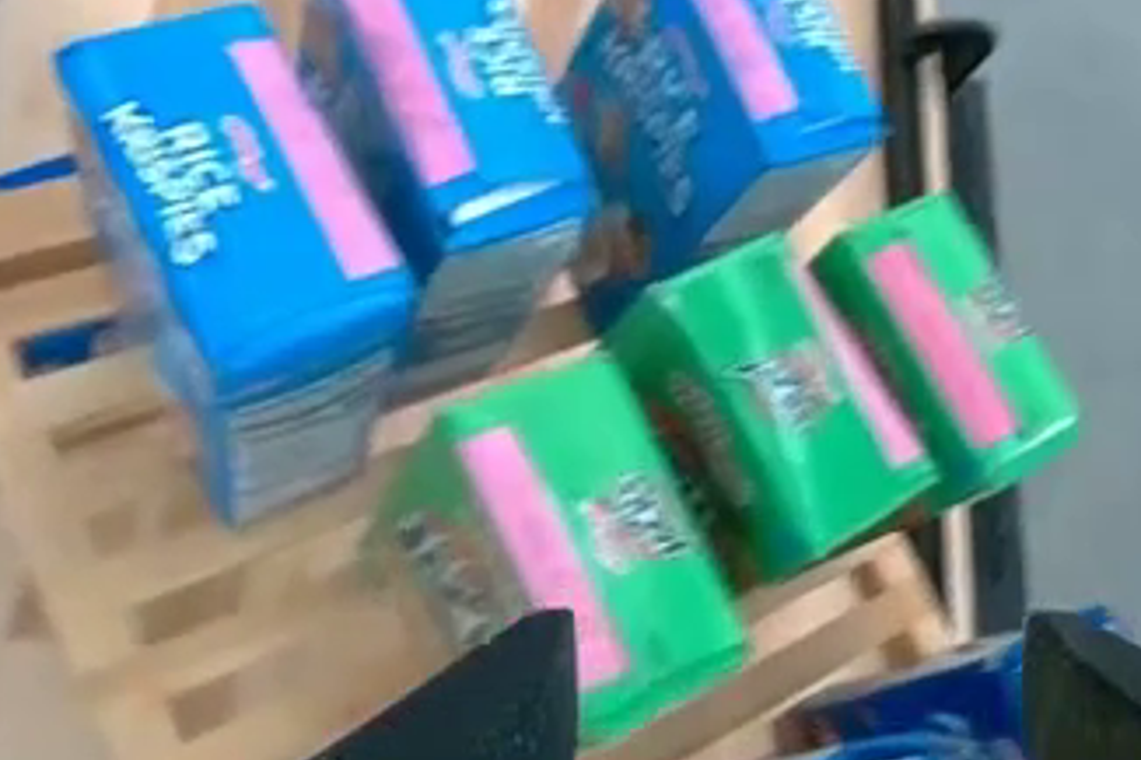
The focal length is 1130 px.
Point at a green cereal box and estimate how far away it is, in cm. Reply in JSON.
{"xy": [533, 520], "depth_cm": 22.2}
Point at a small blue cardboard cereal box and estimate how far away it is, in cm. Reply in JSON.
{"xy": [239, 229], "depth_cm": 21.0}
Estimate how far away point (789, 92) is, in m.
0.284
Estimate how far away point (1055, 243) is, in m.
2.007
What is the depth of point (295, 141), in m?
0.220
